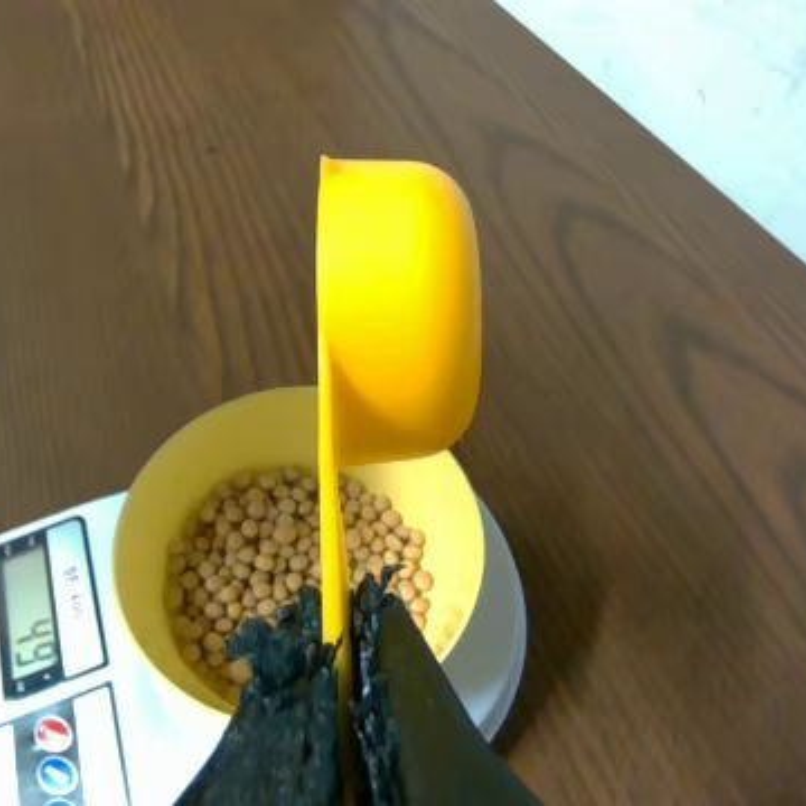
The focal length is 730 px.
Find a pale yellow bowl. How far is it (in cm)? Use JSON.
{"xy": [251, 435], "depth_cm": 27.7}
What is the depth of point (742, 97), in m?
0.43
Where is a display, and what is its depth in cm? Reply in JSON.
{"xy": [32, 652], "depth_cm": 28.0}
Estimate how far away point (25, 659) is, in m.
0.28
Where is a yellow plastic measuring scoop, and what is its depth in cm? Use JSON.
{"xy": [401, 298], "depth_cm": 12.6}
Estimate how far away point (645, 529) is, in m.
0.32
